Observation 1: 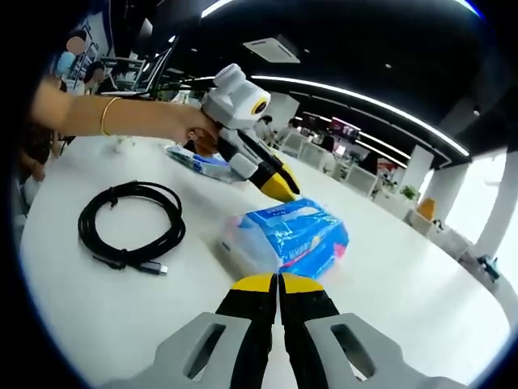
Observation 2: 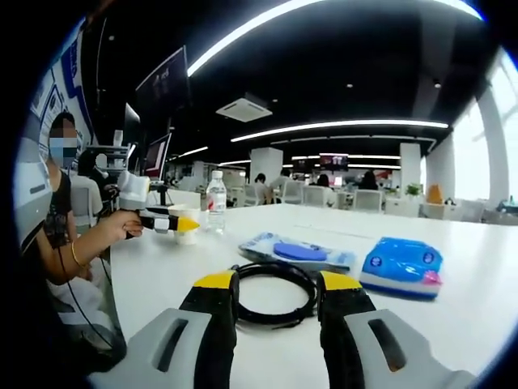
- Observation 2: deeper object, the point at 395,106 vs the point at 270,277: The point at 395,106.
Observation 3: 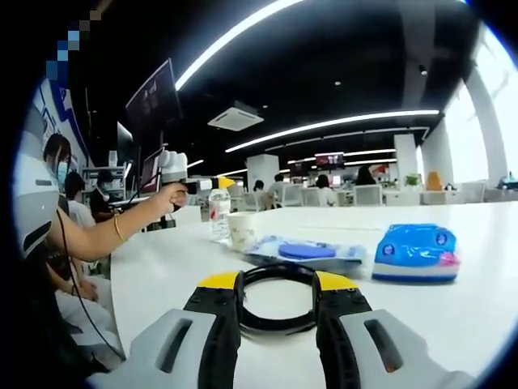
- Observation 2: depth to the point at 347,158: 3.5m.
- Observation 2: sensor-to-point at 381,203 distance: 2.3m.
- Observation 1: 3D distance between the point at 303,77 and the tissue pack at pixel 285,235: 5.1m.
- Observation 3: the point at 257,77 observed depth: 2.4m.
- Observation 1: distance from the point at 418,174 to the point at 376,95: 3.1m.
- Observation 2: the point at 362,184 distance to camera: 2.7m.
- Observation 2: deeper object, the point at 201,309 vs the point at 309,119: The point at 309,119.
